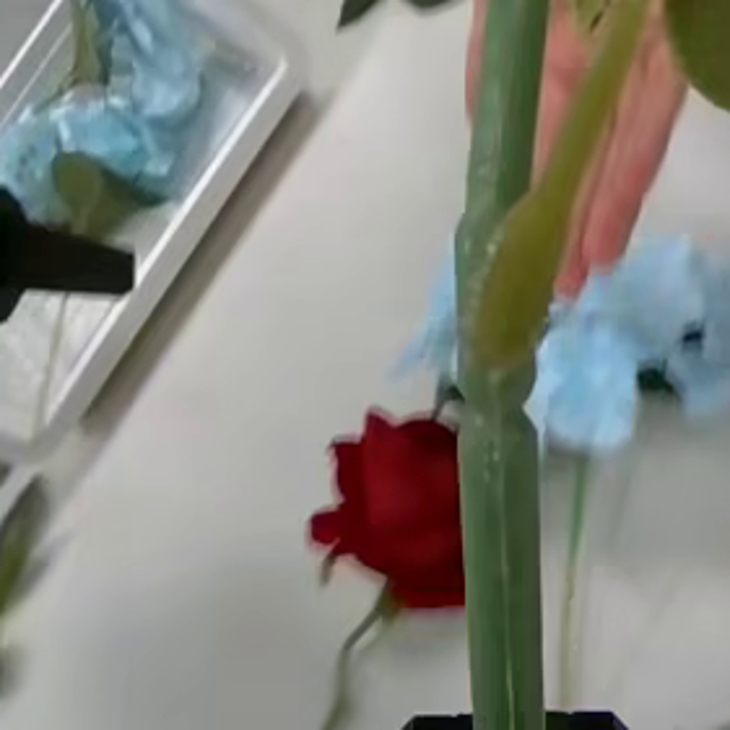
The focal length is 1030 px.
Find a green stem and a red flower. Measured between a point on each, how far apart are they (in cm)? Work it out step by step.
Green stem: pixel (339, 705), depth ≈ 49.4 cm
Red flower: pixel (401, 502), depth ≈ 45.7 cm
Difference across the image ≈ 11.4 cm
Depth difference = 49.4 − 45.7 = 3.7 cm
Straight-line distance = √(difference across the image² + depth difference²) = √(11.4² + 3.7²) = 12.0 cm
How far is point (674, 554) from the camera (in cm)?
42.6
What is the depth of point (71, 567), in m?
0.677
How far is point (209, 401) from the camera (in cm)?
66.9
